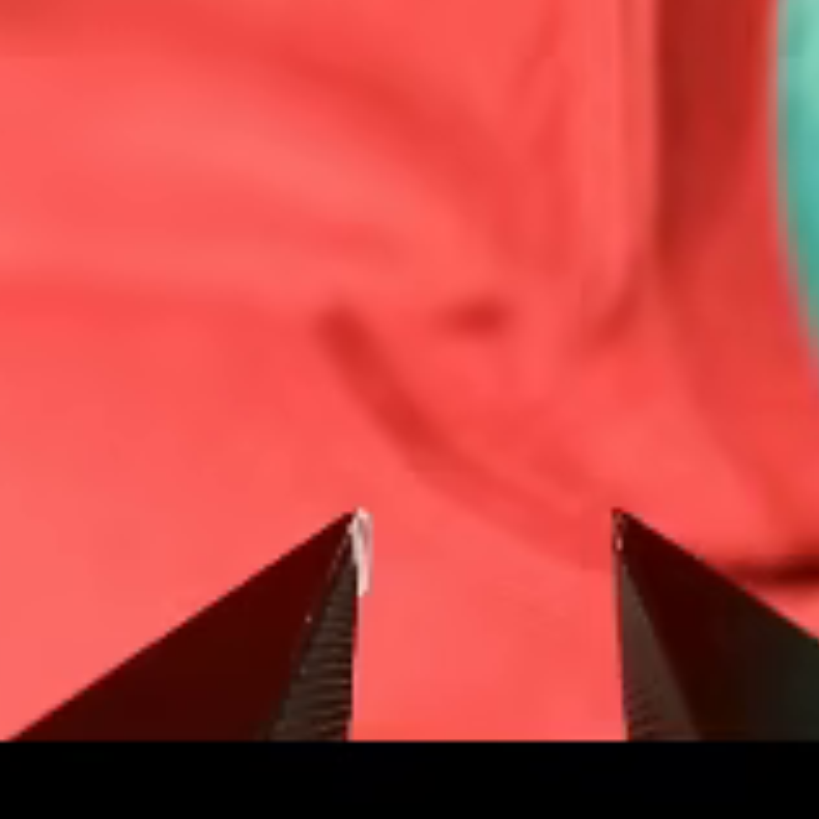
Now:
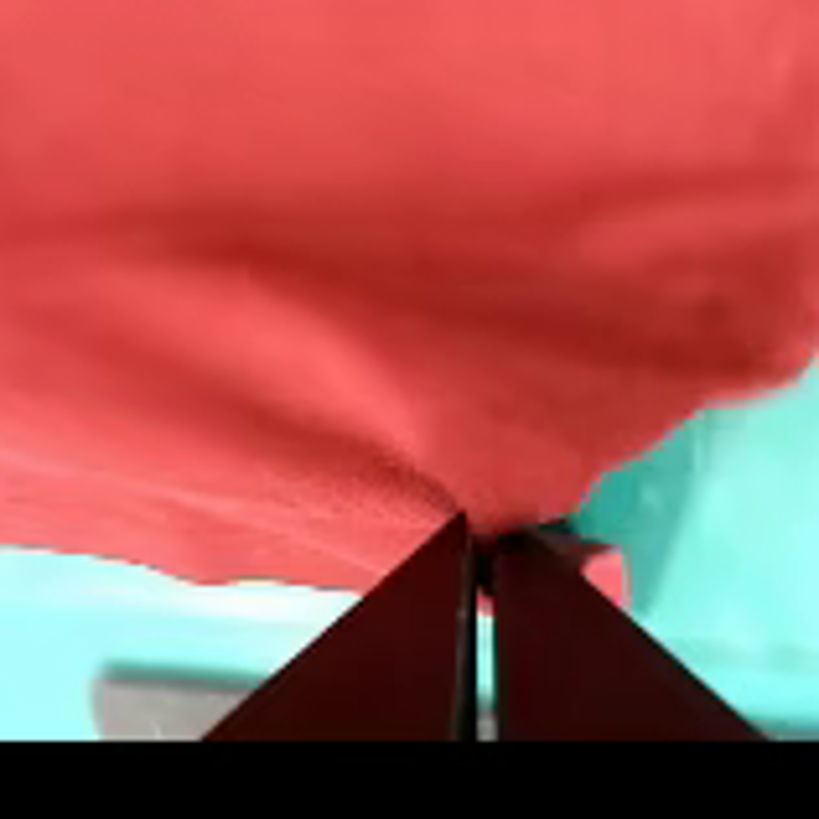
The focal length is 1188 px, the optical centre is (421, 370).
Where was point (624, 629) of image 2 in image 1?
on the gripper
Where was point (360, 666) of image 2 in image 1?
on the gripper
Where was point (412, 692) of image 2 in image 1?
on the gripper
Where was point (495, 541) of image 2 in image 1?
on the gripper
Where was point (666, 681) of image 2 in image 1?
on the gripper
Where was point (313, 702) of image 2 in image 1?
on the gripper
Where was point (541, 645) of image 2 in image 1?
on the gripper
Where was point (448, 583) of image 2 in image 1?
on the gripper
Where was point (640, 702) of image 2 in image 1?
on the gripper
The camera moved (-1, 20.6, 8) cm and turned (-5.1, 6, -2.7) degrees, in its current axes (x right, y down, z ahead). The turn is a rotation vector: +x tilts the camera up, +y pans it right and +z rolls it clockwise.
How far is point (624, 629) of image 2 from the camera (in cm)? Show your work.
In image 1: it moves with the camera, so can't triangulate
Depth ≈ 12.6 cm
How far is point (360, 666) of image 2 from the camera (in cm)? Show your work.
In image 1: it moves with the camera, so can't triangulate
Depth ≈ 11.8 cm
